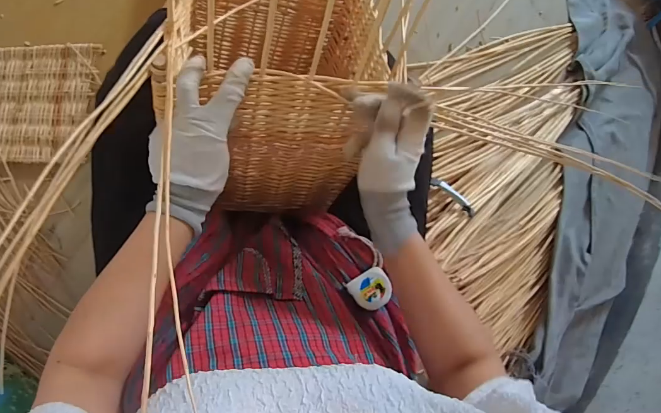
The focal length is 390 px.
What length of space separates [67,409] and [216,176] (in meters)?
0.27

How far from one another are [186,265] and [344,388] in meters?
0.27

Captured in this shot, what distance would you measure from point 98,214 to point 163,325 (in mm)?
171

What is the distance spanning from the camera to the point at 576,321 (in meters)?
1.07

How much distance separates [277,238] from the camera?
53.0 cm

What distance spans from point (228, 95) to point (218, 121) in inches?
1.13

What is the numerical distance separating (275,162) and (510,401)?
428 millimetres

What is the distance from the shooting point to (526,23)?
3.385ft

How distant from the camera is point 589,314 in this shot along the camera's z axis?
113.0 cm

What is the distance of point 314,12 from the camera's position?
0.64 m

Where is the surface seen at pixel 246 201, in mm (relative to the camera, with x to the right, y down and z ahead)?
(-140, -8, 639)

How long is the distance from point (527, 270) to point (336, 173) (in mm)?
738

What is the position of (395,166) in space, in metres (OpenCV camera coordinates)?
(0.067, -0.040, 0.394)

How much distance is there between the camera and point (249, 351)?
37.6 cm

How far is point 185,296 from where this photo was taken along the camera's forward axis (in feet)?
1.43

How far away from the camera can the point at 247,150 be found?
51.8 centimetres

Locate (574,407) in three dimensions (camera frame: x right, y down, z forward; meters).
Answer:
(0.858, 0.668, 0.991)

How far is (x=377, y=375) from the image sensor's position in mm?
286
